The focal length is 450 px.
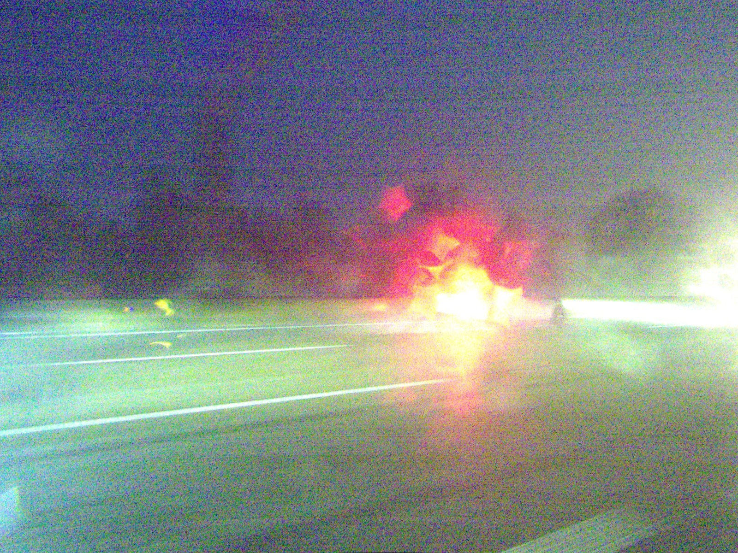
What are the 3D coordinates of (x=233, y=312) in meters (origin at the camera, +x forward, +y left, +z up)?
(13.70, 4.01, -1.04)

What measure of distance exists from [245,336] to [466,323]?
6465 mm

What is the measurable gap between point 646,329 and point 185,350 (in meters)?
13.1

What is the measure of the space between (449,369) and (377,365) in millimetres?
1217

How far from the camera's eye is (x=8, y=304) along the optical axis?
11.4 m

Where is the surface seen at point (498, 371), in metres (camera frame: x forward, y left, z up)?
(7.07, -2.06, -1.45)

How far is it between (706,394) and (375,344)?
5.93 metres

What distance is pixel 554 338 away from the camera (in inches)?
452

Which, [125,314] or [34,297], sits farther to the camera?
[34,297]

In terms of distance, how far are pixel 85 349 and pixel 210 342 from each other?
220 cm

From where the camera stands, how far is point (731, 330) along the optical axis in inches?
529

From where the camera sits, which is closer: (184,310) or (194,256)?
(184,310)

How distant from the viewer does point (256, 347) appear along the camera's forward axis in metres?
9.18

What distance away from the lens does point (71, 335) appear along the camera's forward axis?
1038 centimetres

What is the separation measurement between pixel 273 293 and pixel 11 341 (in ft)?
28.7

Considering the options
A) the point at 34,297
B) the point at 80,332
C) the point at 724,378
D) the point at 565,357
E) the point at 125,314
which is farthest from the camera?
the point at 34,297

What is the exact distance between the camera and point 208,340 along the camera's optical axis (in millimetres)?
10139

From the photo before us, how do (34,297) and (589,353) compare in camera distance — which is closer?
(589,353)

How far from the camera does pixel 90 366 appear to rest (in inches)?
286

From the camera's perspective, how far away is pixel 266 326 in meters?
12.2

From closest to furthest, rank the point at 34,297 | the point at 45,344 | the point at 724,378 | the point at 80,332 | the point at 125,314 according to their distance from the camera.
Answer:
the point at 724,378, the point at 45,344, the point at 80,332, the point at 125,314, the point at 34,297

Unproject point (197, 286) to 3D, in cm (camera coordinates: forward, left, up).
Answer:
(1459, 539, -32)

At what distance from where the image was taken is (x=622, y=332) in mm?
12840
